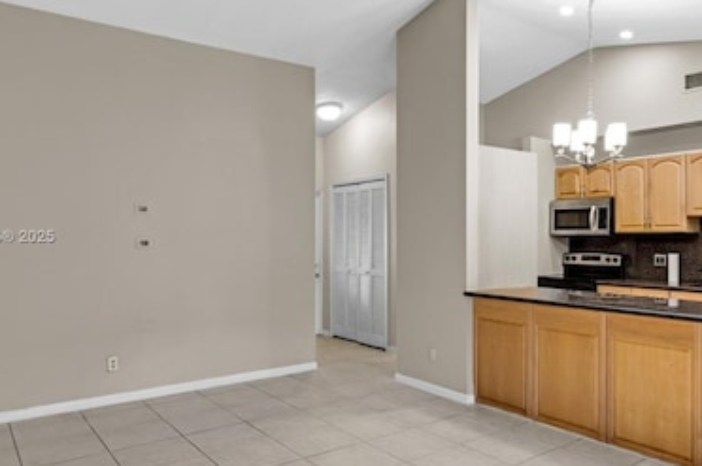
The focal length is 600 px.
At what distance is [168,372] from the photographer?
18.1ft

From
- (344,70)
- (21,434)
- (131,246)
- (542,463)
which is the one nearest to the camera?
(542,463)

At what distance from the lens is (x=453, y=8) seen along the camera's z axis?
202 inches

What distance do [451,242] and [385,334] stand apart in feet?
7.93

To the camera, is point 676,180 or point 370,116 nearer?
point 676,180

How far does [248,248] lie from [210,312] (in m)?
0.70

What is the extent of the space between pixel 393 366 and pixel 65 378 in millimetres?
3037

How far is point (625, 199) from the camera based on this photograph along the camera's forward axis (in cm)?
601

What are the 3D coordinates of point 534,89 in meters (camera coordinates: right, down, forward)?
(2.21, -1.71, 6.96)

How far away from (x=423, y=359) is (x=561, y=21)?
344 centimetres

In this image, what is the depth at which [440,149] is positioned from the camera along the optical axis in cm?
531

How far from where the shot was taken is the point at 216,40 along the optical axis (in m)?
5.65

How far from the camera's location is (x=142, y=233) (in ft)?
17.7

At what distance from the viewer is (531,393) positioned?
4.41 metres

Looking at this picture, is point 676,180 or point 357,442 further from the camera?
point 676,180

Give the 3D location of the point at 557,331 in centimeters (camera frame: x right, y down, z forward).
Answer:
(151, 71, 420)

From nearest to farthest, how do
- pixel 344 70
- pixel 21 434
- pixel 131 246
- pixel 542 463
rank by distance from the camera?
pixel 542 463 → pixel 21 434 → pixel 131 246 → pixel 344 70

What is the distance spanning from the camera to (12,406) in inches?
190

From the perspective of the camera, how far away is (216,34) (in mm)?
5560

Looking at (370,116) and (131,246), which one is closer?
(131,246)

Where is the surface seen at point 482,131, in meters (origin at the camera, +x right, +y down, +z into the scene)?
(1.73, -1.33, 7.67)

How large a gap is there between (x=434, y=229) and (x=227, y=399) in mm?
2337

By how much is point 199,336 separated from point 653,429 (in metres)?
3.90
